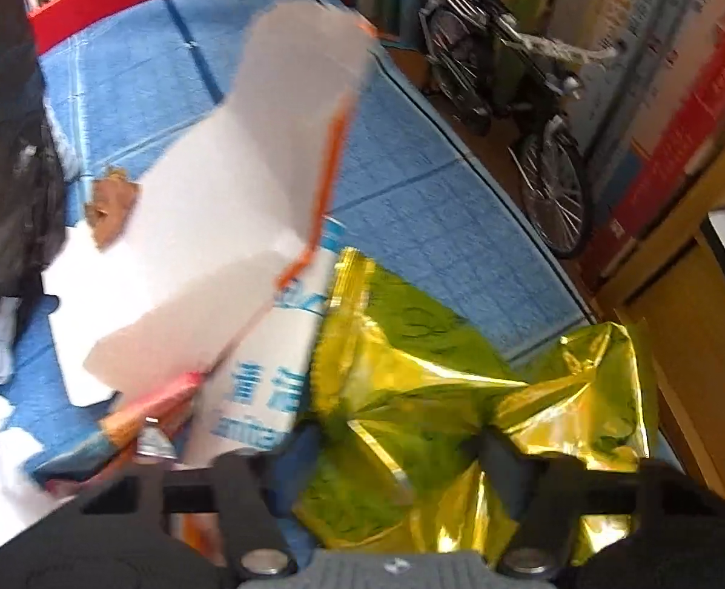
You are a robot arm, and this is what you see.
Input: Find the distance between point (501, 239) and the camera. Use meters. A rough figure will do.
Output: 0.22 m
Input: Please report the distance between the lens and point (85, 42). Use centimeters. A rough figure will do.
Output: 32 cm
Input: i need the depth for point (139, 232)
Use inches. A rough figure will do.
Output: 9 in
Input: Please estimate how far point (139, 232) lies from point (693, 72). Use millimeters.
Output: 265 mm
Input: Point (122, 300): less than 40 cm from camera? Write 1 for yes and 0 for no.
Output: 1
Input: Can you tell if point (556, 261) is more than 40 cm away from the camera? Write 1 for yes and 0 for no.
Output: 0
